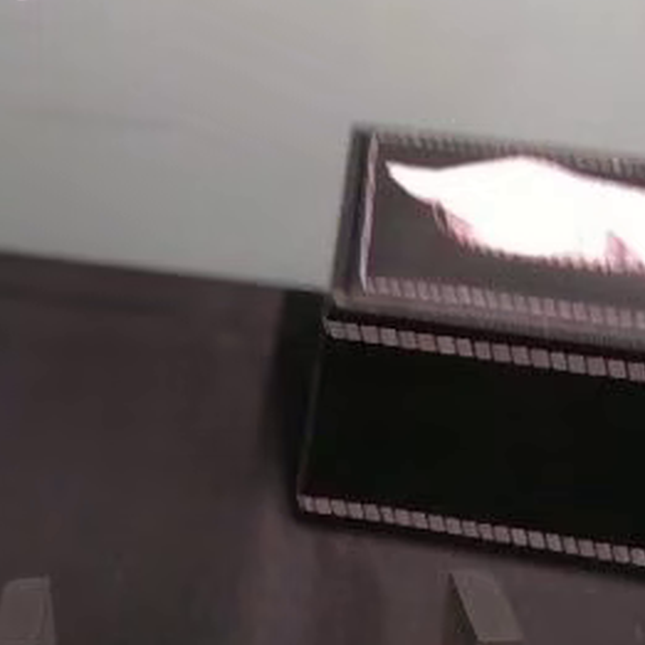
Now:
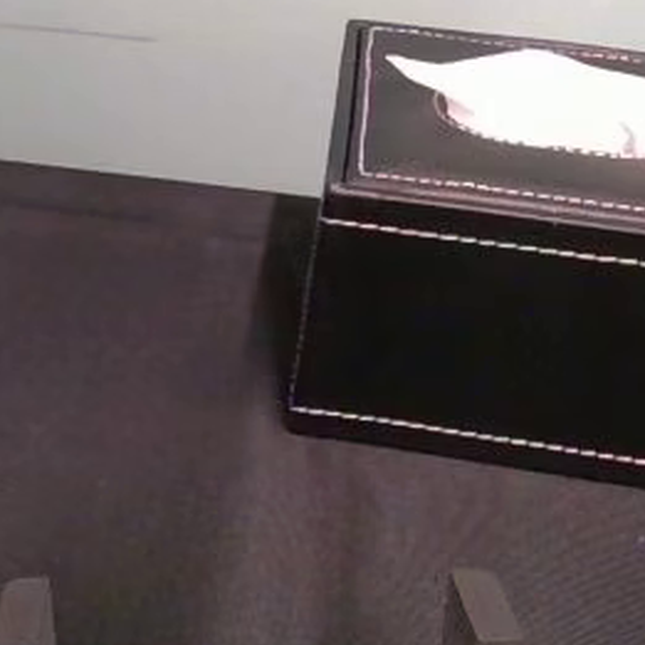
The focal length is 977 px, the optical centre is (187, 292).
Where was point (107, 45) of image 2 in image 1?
[125, 131]
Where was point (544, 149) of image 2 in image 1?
[538, 260]
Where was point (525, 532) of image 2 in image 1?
[525, 628]
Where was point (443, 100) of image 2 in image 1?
[442, 211]
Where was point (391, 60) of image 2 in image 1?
[393, 170]
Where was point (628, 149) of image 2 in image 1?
[618, 259]
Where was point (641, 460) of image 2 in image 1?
[638, 561]
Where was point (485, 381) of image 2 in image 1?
[485, 481]
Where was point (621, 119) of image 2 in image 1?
[611, 229]
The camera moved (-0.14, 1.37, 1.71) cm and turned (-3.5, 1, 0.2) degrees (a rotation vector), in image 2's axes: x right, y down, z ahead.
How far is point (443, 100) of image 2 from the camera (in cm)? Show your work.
Match in image 1: (442, 211)
Lens distortion: small
Without the rotation = (442, 211) rotated by (3.5, -1, -0.2) degrees = (425, 150)
Disparity in y = 150 − 100 = 50 px
Pixels from centre = 150 − 292 = -142 px
Depth = (focal length × move down − pixels from centre × move ahead) ÷ disparity = (977 × 1.37 − (-142) × 1.71) ÷ 50 = (1338.49 − (-242.82)) ÷ 50 = 1581.31 ÷ 50 = 31.6 cm
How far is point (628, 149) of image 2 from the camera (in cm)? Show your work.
Match in image 1: (618, 259)
Lens distortion: small
Without the rotation = (618, 259) rotated by (3.5, -1, -0.2) degrees = (599, 198)
Disparity in y = 198 − 149 = 49 px
Pixels from centre = 198 − 292 = -94 px
Depth = (focal length × move down − pixels from centre × move ahead) ÷ disparity = (977 × 1.37 − (-94) × 1.71) ÷ 49 = (1338.49 − (-160.74)) ÷ 49 = 1499.23 ÷ 49 = 30.6 cm
